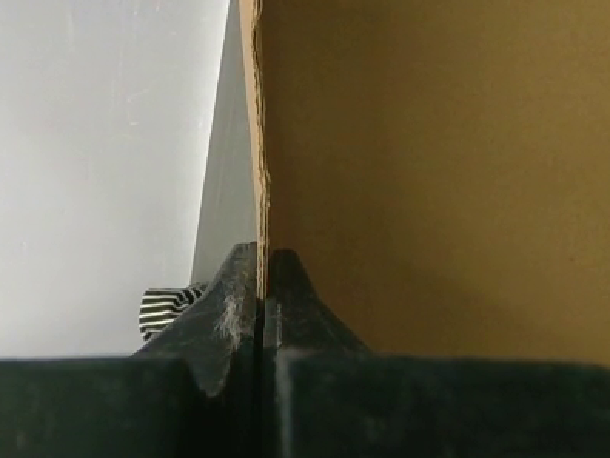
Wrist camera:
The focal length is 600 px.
1. Of point (137,179) and point (504,63), which is a longer way from the camera?
point (137,179)
2. Camera distance of point (550,284)? In inches, please. Digits only.
7.7
3. Tell me how far into the scene point (553,25) sits, measured from the camera. In inches, please. Digits only.
7.7
4. Please tell me the depth of point (376,119) as seen from the camera. In inches, please. Digits only.
7.3
5. is the camera less than 20 inches away from point (385,173)
Yes.
6. Can you tell how far point (566,213) is from the camera? In inches, please. Digits only.
7.7
